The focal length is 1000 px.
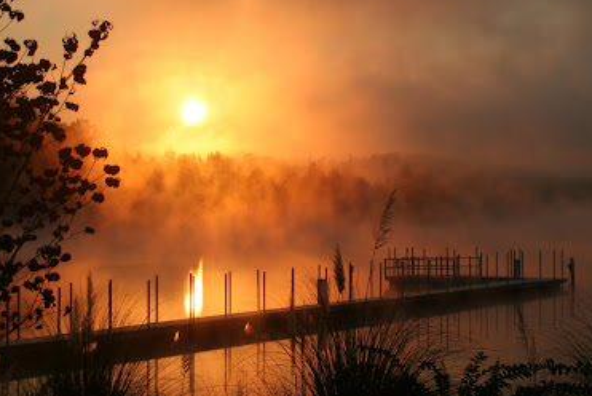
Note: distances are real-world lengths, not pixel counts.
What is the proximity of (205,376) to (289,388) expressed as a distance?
36.1 ft

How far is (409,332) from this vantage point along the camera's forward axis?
10550 mm

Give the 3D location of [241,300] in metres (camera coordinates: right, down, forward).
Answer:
(-2.83, 5.44, 54.02)

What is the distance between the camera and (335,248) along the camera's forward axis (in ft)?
37.7

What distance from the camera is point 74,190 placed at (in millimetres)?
8164

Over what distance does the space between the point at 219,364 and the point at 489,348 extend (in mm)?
7371

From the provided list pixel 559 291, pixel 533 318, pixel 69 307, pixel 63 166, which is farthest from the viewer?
pixel 559 291

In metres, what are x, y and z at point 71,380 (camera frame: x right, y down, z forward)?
(-2.22, 1.81, 10.36)

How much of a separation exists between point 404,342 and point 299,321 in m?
1.81

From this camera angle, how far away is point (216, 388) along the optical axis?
1890 cm

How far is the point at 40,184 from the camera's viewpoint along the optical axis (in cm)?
829

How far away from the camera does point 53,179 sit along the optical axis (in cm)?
843

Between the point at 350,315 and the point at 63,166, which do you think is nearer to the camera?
the point at 63,166

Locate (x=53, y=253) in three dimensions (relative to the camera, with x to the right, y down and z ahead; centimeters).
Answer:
(-195, 44, 833)

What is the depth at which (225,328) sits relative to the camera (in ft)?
117

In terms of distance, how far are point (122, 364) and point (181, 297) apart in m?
46.9

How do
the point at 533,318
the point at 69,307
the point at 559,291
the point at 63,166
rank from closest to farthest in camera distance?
the point at 63,166 < the point at 69,307 < the point at 533,318 < the point at 559,291

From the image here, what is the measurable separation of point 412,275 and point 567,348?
58756 millimetres

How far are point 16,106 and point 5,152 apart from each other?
374 millimetres

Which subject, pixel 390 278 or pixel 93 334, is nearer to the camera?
pixel 93 334

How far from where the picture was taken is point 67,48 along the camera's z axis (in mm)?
8289

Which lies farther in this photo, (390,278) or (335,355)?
(390,278)

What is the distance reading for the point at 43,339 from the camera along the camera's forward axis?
88.0ft
